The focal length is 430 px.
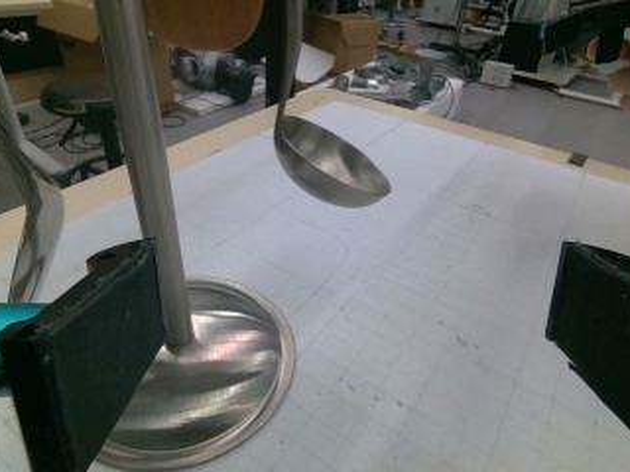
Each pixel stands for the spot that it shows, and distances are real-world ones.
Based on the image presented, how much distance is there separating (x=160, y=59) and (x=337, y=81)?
89.2 cm

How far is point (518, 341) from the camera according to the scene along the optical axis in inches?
12.18

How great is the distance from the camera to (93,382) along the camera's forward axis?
6.5 centimetres

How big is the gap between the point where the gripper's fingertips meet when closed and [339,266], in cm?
25.0

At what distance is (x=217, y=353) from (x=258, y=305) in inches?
2.08

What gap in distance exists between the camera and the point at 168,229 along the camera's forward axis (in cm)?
21.5

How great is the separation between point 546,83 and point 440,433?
362.6 cm

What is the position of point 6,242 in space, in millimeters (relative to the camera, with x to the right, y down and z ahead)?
(-269, 6, 370)

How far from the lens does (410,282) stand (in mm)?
352

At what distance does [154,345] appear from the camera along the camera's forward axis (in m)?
0.09

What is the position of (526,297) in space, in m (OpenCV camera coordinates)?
(0.172, 0.051, 0.348)

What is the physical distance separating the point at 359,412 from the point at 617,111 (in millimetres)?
3464

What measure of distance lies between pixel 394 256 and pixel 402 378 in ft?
0.42

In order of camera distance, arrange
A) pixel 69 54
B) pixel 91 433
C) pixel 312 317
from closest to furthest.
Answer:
pixel 91 433, pixel 312 317, pixel 69 54

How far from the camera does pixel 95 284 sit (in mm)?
69

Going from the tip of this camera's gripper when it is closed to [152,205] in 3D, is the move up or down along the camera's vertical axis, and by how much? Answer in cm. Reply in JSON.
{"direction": "up", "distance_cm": 2.2}

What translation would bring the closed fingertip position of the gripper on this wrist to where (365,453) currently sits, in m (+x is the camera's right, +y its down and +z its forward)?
(0.018, 0.112, 0.121)

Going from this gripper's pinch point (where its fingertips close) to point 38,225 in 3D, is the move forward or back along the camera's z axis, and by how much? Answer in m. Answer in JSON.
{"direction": "forward", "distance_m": 0.069}

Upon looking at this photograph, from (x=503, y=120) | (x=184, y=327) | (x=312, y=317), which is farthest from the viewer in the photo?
(x=503, y=120)

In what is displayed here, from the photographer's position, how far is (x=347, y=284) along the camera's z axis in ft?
1.13

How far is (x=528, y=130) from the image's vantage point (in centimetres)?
244.6

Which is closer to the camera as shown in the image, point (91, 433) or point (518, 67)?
point (91, 433)

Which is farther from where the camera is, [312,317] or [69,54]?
[69,54]

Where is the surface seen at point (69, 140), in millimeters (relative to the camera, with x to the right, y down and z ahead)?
(-1099, -428, 1899)

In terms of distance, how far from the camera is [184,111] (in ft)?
7.49

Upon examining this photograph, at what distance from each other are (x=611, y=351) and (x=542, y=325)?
0.28 meters

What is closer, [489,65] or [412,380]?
[412,380]
